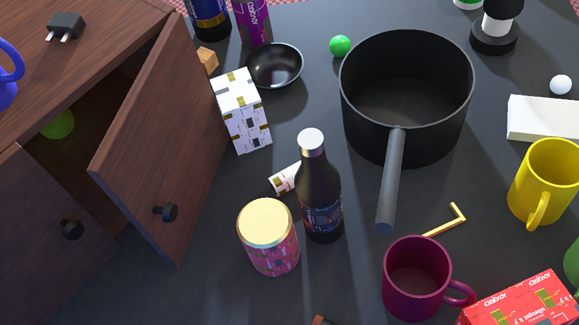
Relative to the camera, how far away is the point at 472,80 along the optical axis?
0.750m

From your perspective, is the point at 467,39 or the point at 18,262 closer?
the point at 18,262

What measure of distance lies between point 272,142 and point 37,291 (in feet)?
1.360

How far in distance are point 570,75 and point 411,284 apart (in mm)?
470

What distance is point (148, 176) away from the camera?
639 mm

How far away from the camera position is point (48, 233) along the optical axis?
2.178ft

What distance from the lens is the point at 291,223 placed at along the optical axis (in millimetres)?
668

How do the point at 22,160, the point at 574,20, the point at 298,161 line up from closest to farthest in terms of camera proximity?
1. the point at 22,160
2. the point at 298,161
3. the point at 574,20

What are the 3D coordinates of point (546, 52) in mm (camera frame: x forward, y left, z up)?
(903, -452, 194)

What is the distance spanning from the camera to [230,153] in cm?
87.2

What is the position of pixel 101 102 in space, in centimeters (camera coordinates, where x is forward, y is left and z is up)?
(95.6, 35.0, 11.1)

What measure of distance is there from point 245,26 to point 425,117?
36.4 centimetres

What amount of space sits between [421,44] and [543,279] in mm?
409

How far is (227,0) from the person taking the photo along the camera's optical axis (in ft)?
7.833

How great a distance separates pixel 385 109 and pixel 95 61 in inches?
18.61

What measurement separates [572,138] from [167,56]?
0.605 m

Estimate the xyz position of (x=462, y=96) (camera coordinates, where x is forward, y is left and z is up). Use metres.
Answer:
(0.819, -0.276, 0.106)

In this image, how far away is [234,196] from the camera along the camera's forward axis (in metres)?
0.824

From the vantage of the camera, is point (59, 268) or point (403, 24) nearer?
point (59, 268)

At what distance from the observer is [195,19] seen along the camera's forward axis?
0.978m

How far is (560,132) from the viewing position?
2.580 feet

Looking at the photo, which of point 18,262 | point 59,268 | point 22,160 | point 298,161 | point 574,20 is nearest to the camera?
point 22,160
